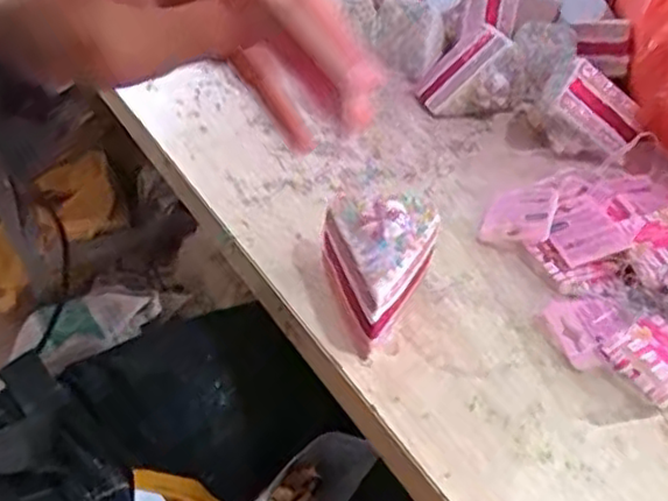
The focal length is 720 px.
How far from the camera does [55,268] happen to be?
1279 mm

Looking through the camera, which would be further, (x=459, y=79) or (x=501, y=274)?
(x=459, y=79)

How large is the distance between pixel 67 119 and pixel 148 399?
1.275m

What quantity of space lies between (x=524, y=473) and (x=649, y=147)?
320 millimetres

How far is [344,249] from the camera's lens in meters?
0.395

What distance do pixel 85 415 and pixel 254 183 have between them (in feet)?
0.608

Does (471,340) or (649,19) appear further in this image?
(649,19)

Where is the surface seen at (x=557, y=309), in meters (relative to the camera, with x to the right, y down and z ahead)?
(0.134, 0.035, 0.426)

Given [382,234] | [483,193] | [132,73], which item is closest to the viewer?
[132,73]

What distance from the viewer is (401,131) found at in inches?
23.62

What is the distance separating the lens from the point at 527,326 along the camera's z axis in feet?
1.366

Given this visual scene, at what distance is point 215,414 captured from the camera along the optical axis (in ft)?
1.538

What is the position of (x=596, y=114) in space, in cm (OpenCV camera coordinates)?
(21.0, -10.9, 56.6)

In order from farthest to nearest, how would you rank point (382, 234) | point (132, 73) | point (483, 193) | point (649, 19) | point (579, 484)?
1. point (649, 19)
2. point (483, 193)
3. point (382, 234)
4. point (579, 484)
5. point (132, 73)

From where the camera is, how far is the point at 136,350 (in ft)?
1.581

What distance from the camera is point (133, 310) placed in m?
1.216

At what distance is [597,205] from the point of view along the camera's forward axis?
48.1 cm

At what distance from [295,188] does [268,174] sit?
25 mm

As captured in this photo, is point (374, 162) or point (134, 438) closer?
point (134, 438)

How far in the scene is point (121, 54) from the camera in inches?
10.62

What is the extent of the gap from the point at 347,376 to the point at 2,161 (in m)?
1.366

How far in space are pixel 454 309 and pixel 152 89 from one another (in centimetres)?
32.5

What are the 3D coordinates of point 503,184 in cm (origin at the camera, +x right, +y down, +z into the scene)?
(12.5, -4.9, 52.6)
